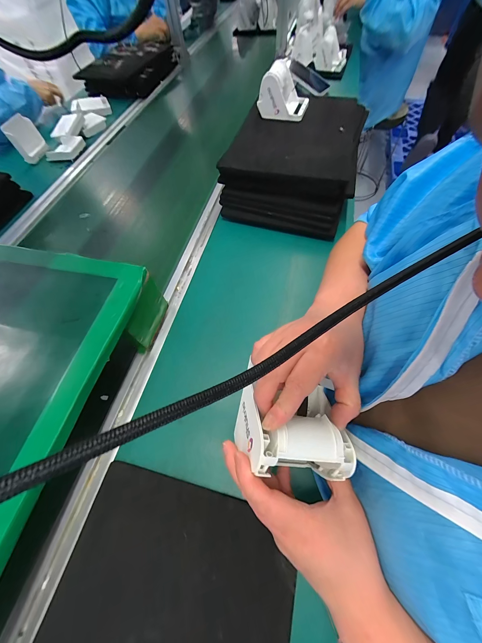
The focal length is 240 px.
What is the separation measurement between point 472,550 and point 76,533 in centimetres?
38.0

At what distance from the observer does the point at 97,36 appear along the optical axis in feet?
0.719

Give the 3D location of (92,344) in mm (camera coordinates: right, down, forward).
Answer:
(-186, 29, 295)

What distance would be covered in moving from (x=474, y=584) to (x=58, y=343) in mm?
426

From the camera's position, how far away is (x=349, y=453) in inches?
8.08

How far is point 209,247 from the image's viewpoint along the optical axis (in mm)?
498

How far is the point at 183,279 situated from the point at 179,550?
401 millimetres

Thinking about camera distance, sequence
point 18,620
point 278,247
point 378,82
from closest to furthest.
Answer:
1. point 18,620
2. point 278,247
3. point 378,82

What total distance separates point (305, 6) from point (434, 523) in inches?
71.54

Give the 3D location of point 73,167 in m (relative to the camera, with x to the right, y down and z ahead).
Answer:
(-0.504, -0.463, 0.708)

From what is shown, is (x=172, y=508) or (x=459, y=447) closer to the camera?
(x=459, y=447)

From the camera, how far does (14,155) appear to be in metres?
0.788

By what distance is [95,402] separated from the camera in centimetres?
36.1

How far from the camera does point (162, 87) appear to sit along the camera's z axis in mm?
926

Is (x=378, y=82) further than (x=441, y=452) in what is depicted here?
Yes

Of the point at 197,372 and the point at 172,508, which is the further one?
the point at 197,372

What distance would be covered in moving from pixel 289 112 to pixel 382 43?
3.388 feet

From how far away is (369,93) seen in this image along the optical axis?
113.1cm

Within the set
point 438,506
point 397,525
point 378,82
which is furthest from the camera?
point 378,82

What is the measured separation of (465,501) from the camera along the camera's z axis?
0.145 metres

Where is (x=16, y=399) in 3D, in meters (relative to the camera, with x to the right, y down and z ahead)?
(-0.270, 0.094, 0.284)

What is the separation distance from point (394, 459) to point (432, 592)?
0.078 m

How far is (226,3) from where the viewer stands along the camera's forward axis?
4.160 ft
